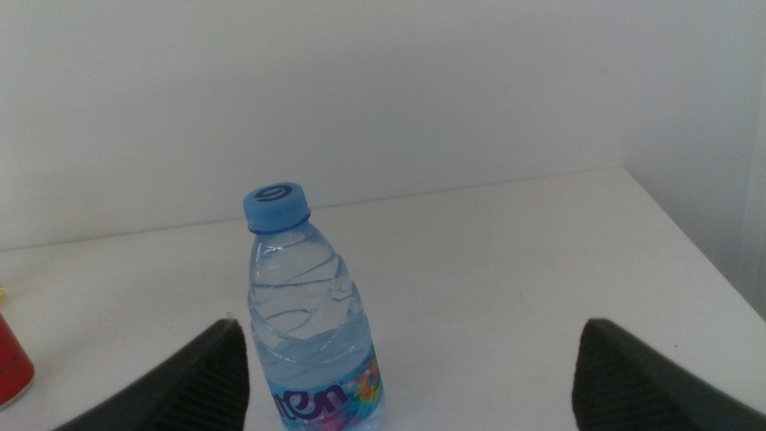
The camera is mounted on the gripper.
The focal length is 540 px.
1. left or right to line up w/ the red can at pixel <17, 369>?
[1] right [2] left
2
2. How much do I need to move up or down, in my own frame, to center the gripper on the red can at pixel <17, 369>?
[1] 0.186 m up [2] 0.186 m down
2
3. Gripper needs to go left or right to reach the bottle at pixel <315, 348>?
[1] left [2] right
1
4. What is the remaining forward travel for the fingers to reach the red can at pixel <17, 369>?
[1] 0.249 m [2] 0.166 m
1
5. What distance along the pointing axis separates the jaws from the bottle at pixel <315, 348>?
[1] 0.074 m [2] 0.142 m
2
